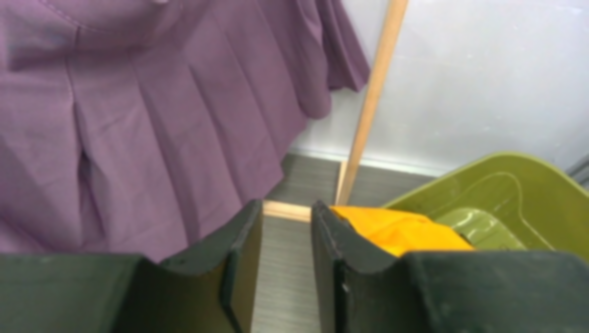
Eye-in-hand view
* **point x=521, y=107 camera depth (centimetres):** 49
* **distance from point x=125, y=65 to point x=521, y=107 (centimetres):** 58
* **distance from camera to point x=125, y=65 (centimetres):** 25
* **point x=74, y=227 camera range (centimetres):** 27
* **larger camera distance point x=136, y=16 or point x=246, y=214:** point x=136, y=16
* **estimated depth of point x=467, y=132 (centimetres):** 55
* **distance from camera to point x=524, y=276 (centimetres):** 3
